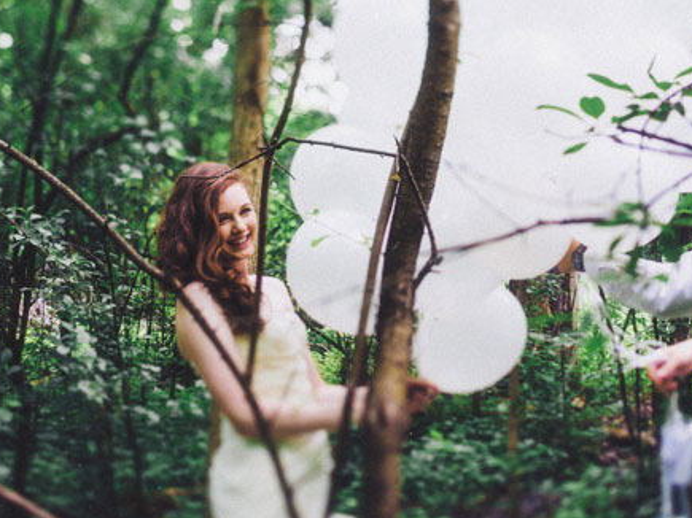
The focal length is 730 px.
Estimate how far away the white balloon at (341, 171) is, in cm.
200.2
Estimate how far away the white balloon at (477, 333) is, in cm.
176.2
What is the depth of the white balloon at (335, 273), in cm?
188.0
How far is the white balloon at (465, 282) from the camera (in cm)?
173.1
